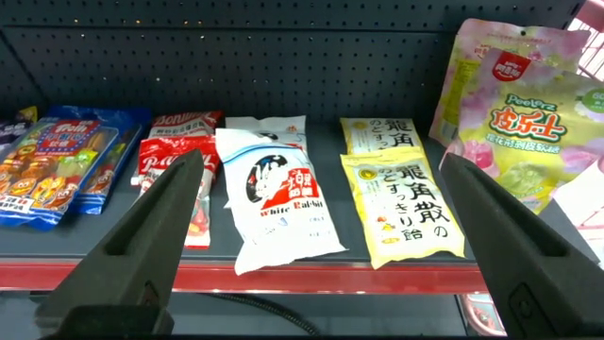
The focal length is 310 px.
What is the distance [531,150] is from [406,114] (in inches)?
7.59

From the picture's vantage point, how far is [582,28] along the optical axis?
1.209ft

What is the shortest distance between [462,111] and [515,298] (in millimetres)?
332

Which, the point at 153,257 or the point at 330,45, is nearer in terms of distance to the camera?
the point at 153,257

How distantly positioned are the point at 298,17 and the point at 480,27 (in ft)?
0.722

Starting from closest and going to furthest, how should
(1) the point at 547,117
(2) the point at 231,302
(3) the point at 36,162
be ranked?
1. (1) the point at 547,117
2. (3) the point at 36,162
3. (2) the point at 231,302

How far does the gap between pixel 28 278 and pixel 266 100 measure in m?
0.365

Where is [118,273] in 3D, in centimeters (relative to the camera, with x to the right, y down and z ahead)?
(-4.2, 2.2, 7.3)

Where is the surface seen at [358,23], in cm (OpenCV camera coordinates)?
(7.5, -20.0, 39.8)

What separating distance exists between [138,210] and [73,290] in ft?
0.088

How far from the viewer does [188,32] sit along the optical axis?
41.4cm

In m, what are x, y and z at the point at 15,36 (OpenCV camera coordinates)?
(-0.392, -0.197, 0.429)

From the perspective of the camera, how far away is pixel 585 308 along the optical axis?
6.6cm

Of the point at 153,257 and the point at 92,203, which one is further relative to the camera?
the point at 92,203

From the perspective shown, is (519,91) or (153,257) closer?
(153,257)

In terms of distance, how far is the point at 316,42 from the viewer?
1.371 ft

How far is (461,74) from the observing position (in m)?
0.392

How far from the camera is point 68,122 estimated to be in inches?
17.80

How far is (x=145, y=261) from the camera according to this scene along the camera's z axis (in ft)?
0.258

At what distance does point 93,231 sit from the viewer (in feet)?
1.178

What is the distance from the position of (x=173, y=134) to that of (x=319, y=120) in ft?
0.738

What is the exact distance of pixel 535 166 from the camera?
1.106 feet

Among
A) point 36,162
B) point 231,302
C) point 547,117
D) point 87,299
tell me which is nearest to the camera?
point 87,299
